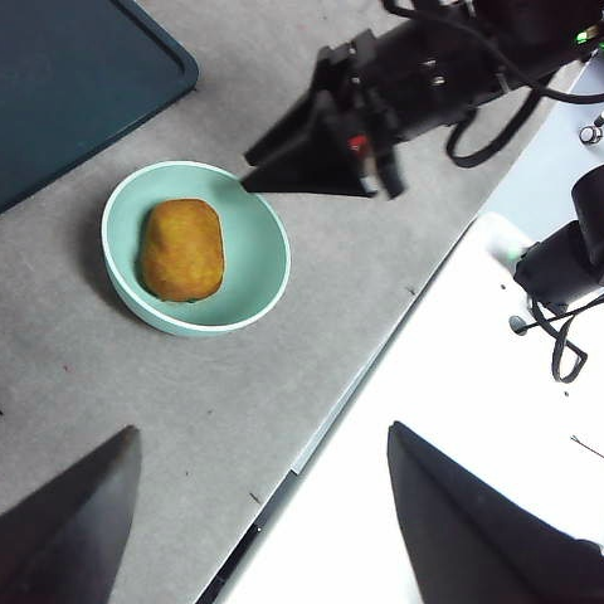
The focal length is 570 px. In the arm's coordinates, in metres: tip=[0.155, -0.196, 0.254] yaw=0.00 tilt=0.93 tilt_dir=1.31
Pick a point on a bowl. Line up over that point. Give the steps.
Bowl: at (254, 238)
Going straight down, the gripper lands at: (133, 562)
Error right in the picture ~ 0.058 m
Error up in the picture ~ 0.209 m
Picture right, in the arm's axes = (cos(yaw), sin(yaw)) = (cos(0.00), sin(0.00)) = (1.000, 0.000)
Picture up, in the arm's axes = (-sin(yaw), cos(yaw)) = (0.000, 1.000)
Move = error right * picture right + error up * picture up = 0.058 * (1.000, 0.000) + 0.209 * (0.000, 1.000) = (0.058, 0.209) m
Target = tip + move = (0.155, -0.196) + (0.058, 0.209) = (0.213, 0.013) m
Length of the move = sqrt(0.058**2 + 0.209**2) = 0.217 m
Lined up to begin with (within 0.02 m)? 0.217 >= 0.02, so no
